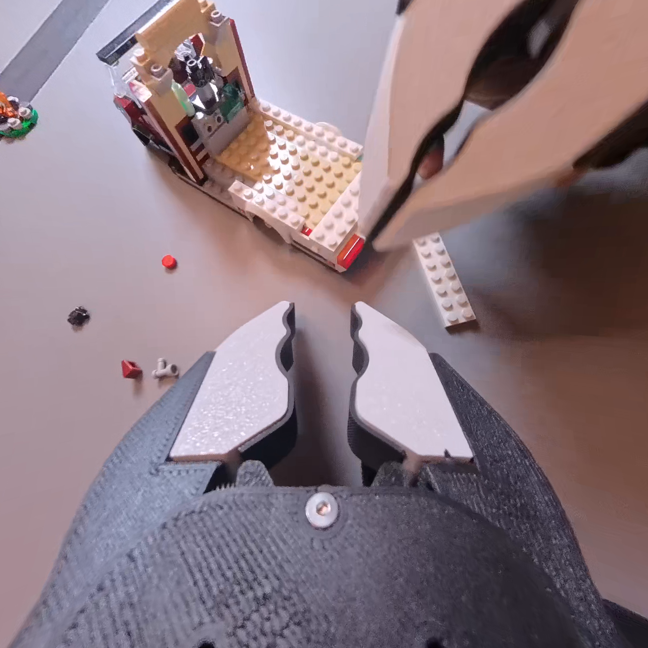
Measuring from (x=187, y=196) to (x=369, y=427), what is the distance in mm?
188

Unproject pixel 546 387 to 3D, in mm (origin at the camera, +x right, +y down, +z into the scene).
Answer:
(109, 31, 133)

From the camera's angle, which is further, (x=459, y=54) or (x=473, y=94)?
(x=473, y=94)

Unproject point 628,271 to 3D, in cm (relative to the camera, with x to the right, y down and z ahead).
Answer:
(16.4, -2.8, 14.6)

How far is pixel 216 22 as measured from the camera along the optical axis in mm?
129

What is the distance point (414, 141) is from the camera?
0.078m

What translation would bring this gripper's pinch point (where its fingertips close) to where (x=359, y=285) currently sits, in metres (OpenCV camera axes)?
(0.021, -0.013, 0.011)

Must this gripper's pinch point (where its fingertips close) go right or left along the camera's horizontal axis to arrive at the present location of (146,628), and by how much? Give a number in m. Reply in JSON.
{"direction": "left", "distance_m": 0.024}

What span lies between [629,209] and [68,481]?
336mm

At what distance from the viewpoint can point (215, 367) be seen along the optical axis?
8.7 centimetres

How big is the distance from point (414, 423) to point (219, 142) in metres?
0.181

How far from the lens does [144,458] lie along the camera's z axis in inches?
2.43

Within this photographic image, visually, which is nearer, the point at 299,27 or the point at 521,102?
the point at 521,102

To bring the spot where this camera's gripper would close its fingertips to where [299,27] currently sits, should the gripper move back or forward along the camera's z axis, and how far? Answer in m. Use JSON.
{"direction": "forward", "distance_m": 0.076}

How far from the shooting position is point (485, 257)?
154 millimetres

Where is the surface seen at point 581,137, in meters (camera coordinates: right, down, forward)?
(0.063, -0.046, 0.067)

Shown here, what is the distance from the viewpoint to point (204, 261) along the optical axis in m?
0.167

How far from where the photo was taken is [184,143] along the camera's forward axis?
148 mm

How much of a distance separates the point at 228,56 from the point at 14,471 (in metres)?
0.239

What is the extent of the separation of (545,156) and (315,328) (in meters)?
0.111

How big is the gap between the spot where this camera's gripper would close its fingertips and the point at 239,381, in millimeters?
72

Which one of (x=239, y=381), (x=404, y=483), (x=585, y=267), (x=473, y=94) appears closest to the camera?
(x=404, y=483)

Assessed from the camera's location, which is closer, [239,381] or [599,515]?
[239,381]

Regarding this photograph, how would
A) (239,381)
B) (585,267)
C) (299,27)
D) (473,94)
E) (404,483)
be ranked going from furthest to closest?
(299,27) → (585,267) → (473,94) → (239,381) → (404,483)

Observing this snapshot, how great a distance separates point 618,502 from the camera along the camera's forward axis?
0.118 m

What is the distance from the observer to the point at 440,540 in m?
0.046

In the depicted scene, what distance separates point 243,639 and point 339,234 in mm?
137
